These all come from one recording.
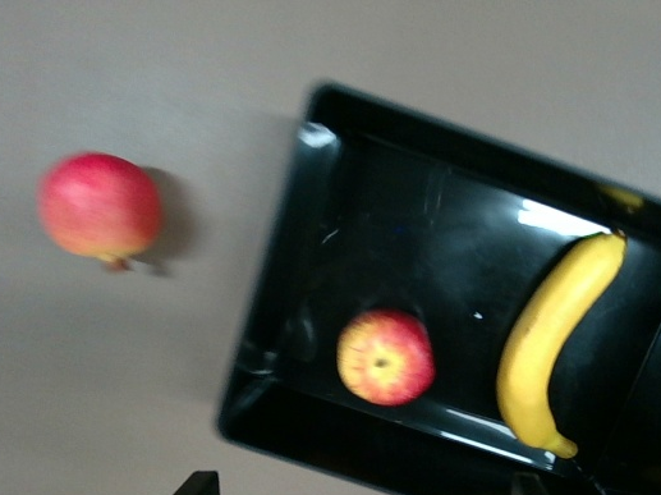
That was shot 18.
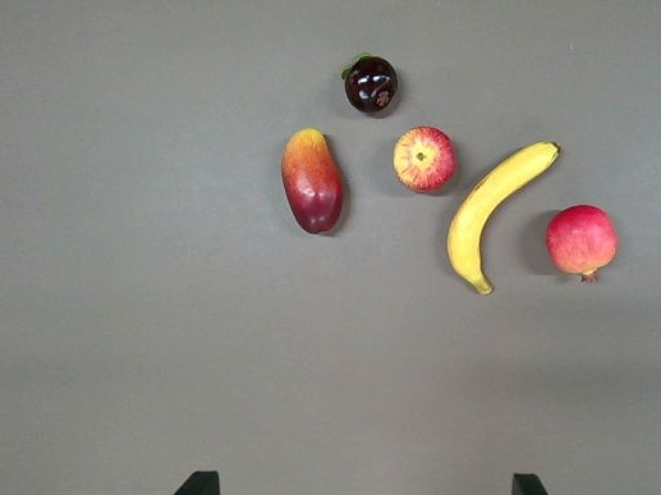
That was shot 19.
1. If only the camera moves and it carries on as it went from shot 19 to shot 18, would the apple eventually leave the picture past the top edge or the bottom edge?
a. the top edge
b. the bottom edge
b. the bottom edge
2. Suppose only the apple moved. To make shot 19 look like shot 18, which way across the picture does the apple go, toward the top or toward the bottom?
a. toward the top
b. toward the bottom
b. toward the bottom
